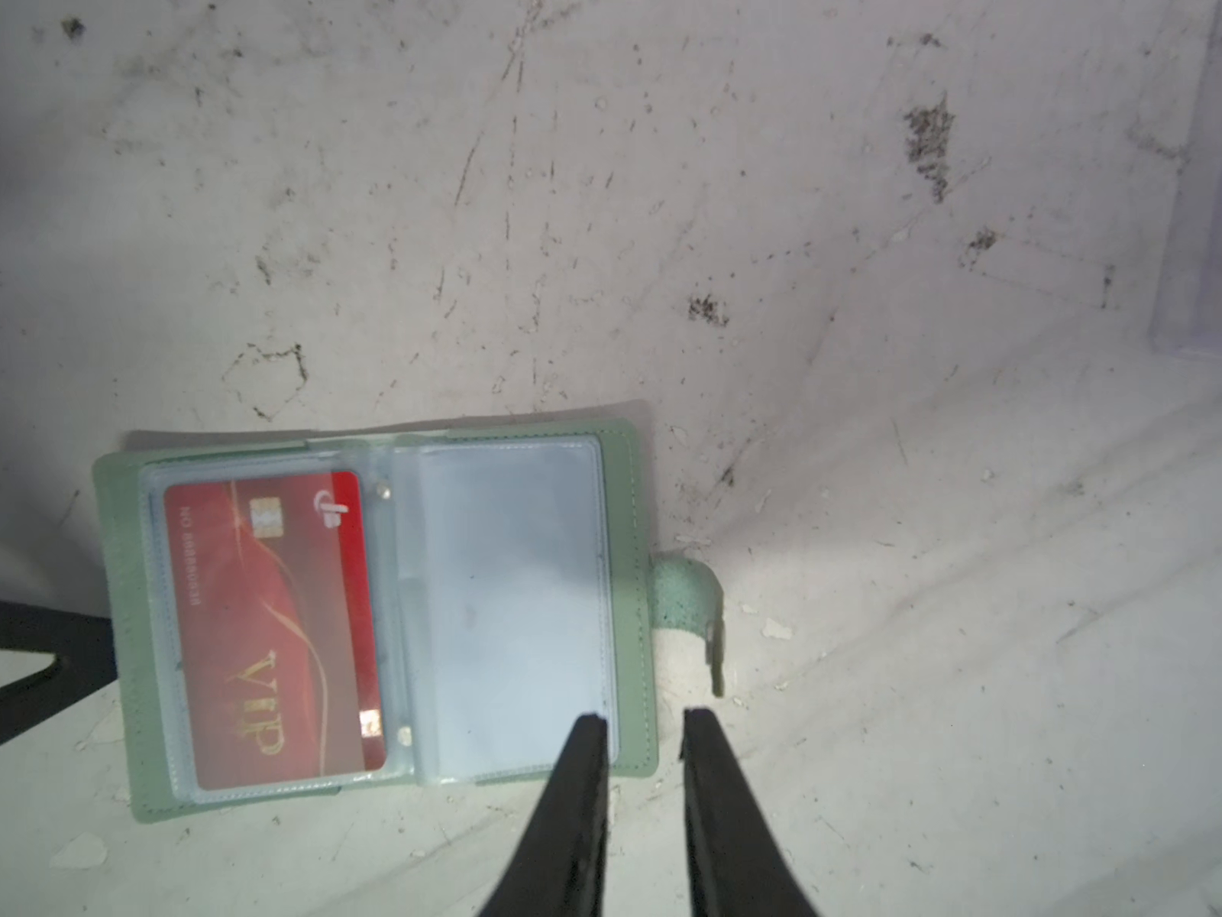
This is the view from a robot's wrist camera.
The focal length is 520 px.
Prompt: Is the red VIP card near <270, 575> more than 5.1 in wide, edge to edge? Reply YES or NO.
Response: NO

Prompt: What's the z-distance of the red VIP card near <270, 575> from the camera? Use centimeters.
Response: 15.7 cm

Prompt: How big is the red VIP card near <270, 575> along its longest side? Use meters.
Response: 0.089 m

